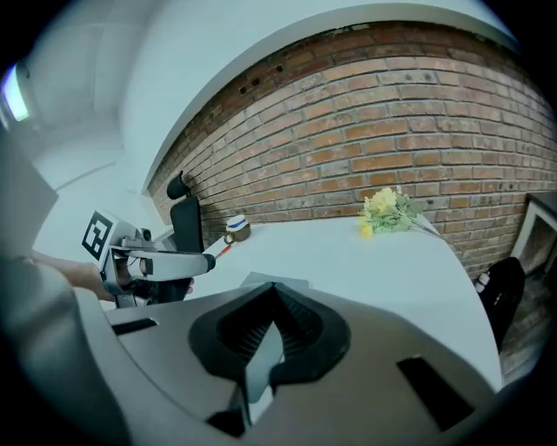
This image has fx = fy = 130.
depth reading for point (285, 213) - 0.667 metres.
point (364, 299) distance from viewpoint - 0.177 metres.
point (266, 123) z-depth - 0.495 metres.
